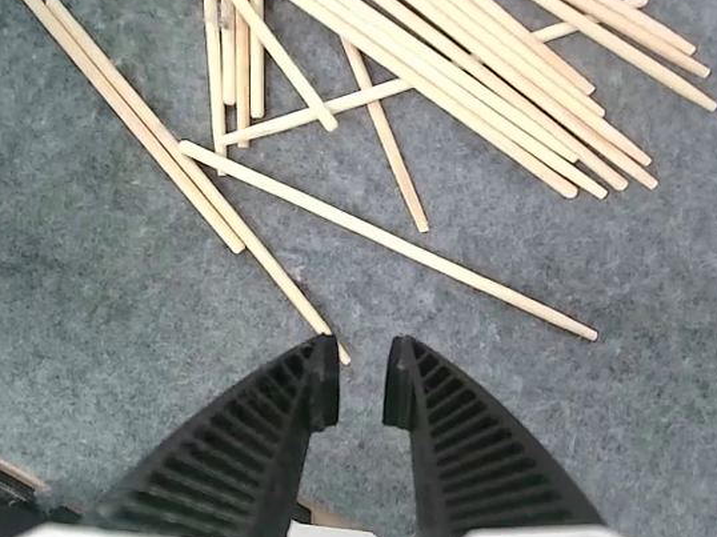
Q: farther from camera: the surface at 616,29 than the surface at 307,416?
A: Yes.
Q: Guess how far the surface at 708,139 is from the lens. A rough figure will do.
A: About 257 mm.
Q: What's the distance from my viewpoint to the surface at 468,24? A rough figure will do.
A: About 246 mm.
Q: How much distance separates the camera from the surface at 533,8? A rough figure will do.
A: About 252 mm.
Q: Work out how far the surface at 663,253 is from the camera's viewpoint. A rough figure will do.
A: About 260 mm.
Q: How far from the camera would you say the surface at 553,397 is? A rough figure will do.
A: About 263 mm.
